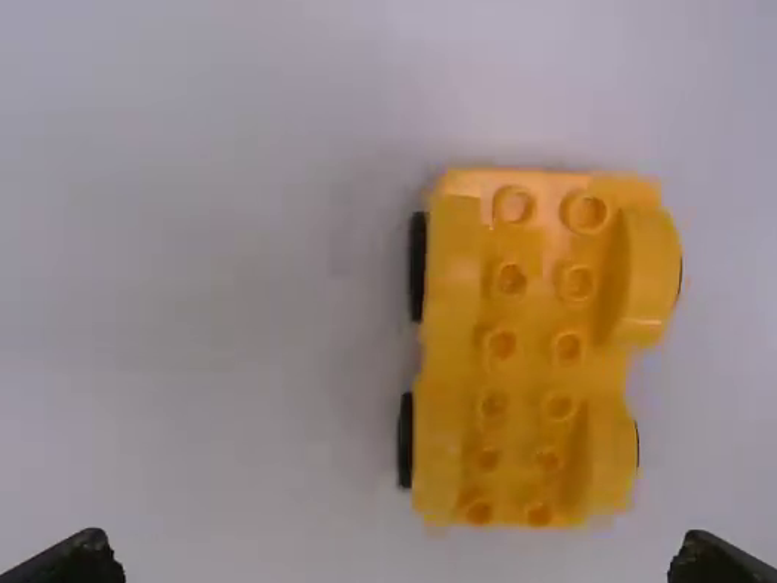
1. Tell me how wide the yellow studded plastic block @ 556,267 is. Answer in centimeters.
I'd estimate 5.0 centimeters.
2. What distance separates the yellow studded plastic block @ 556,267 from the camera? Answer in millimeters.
About 128 millimeters from the camera.
